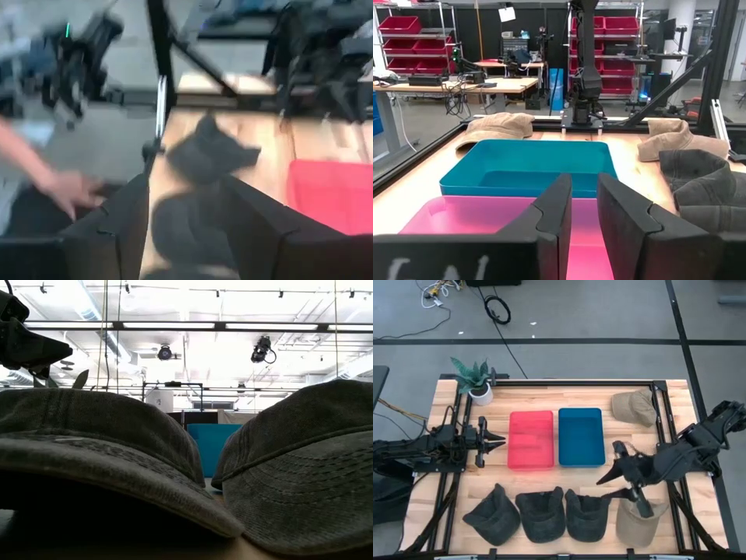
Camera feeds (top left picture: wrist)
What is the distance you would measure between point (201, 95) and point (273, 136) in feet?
0.804

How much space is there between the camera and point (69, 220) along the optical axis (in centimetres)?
66.4

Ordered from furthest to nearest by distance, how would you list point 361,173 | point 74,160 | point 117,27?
point 74,160
point 117,27
point 361,173

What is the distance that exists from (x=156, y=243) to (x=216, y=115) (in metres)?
0.403

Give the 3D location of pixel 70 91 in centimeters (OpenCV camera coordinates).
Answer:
(-28.9, -12.1, 60.2)

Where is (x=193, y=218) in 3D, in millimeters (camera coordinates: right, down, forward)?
(13, 145, 471)

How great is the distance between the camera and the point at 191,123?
0.725 m

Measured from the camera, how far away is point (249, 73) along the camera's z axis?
0.851 m

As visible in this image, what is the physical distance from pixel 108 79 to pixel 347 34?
0.636 meters

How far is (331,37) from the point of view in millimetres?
498

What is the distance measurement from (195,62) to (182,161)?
0.256 meters

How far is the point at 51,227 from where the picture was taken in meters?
0.649

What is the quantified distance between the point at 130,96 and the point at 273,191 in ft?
1.655

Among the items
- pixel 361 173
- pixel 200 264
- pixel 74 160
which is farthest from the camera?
pixel 74 160

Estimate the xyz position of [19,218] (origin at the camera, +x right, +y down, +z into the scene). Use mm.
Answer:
(-463, 220, 655)

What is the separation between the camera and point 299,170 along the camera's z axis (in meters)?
0.544

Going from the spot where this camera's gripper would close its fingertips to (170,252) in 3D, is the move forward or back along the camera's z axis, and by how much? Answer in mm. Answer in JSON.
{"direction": "forward", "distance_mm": 353}

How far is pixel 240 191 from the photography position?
8.9cm

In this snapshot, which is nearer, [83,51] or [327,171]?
[327,171]

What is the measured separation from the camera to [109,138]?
1.680m

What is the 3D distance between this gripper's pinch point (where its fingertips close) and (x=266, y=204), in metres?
0.038

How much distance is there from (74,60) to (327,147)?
2.153 feet

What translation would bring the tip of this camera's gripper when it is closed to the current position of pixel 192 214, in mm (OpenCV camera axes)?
(11, 121, 367)

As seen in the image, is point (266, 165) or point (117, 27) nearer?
point (266, 165)

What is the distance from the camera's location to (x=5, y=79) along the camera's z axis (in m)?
1.527

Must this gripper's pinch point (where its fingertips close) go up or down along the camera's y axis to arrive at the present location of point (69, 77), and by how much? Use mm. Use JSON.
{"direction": "up", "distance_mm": 172}

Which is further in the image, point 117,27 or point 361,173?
point 117,27
